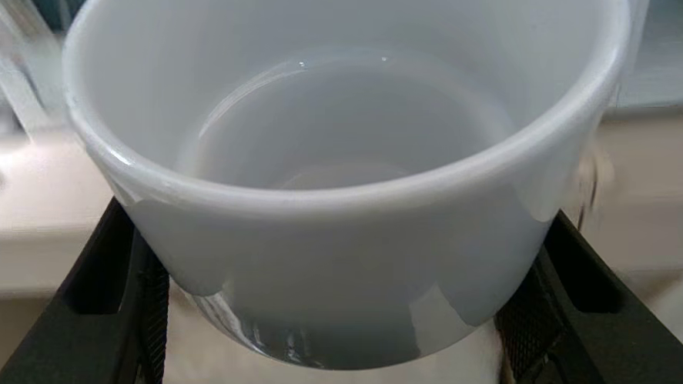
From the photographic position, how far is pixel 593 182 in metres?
0.48

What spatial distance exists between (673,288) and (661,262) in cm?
20.8

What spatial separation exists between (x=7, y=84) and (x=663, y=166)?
2.723 feet

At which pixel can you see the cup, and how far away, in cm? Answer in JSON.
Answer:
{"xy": [344, 142], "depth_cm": 12.9}

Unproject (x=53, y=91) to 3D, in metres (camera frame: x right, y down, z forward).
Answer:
(-0.420, -0.147, 0.689)

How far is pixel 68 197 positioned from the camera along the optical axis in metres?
0.60

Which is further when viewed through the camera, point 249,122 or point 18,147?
point 18,147

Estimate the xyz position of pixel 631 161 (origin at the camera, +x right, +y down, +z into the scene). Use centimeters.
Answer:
(28.7, -3.0, 53.3)

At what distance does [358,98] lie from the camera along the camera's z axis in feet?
0.42

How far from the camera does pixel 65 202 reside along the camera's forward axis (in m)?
0.59

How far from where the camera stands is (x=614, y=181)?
0.48 meters

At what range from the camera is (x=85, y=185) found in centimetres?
61.9

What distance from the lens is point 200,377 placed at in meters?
0.82

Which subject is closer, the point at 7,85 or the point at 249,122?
the point at 249,122

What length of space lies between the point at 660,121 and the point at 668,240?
143 millimetres

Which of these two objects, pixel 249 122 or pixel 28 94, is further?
pixel 28 94

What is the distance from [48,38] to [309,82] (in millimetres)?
815

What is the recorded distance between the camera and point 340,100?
0.13m
